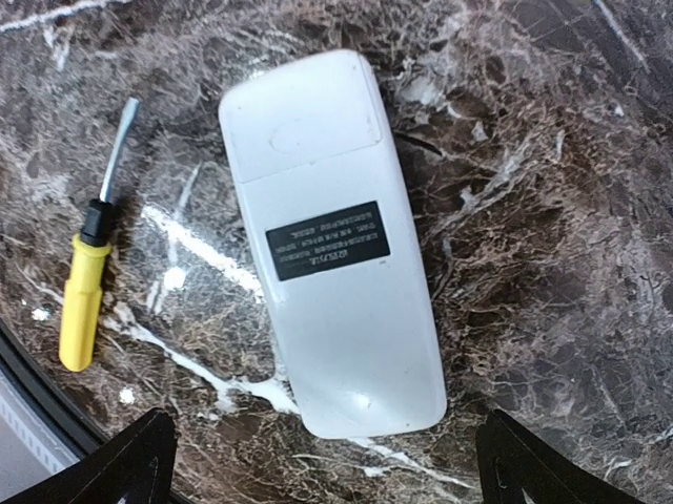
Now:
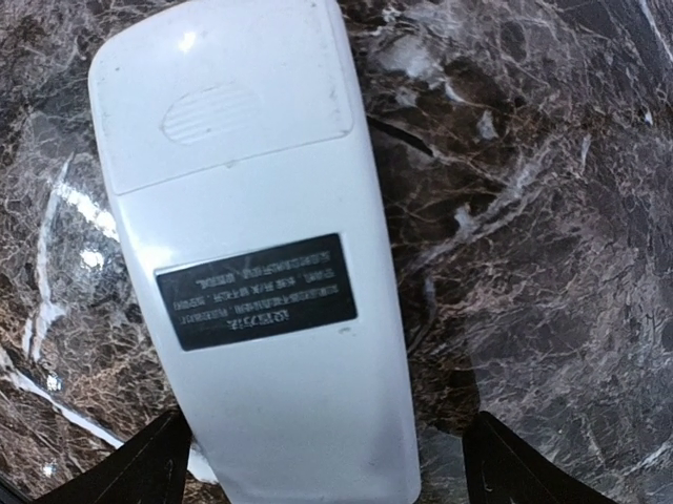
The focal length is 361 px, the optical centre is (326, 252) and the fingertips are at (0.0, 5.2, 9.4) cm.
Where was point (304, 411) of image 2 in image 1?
[357, 323]
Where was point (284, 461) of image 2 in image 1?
[343, 366]
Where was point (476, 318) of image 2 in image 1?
[484, 270]
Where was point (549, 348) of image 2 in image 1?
[548, 298]
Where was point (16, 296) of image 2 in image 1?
[147, 264]
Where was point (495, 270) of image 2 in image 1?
[495, 233]
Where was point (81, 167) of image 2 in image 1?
[208, 171]
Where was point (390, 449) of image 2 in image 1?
[419, 361]
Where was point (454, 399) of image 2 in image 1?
[474, 337]
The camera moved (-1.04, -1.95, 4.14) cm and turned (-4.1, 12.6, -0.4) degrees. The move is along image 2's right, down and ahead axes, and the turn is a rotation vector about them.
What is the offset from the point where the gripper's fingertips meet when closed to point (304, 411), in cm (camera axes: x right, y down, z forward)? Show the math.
In image 1: (357, 323)
Lens distortion: too large to triangulate
Depth by eye ≈ 7.2 cm
Right of the camera ≈ -0.5 cm
Down from the camera ≈ 3.4 cm
From the fingertips = (right, down, depth) - fingertips = (-0.5, 3.4, 7.2) - (0.0, 5.2, 9.4) = (-0.5, -1.8, -2.2) cm
Would closing now pinch that exact spot? no
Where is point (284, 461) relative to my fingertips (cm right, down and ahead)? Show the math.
In image 1: (343, 366)
Lens distortion: too large to triangulate
Depth by eye ≈ 7.5 cm
Right of the camera ≈ -1.0 cm
Down from the camera ≈ 5.0 cm
From the fingertips = (right, down, depth) - fingertips = (-1.0, 5.0, 7.5) - (0.0, 5.2, 9.4) = (-1.0, -0.2, -1.9) cm
Would closing now pinch that exact spot? yes
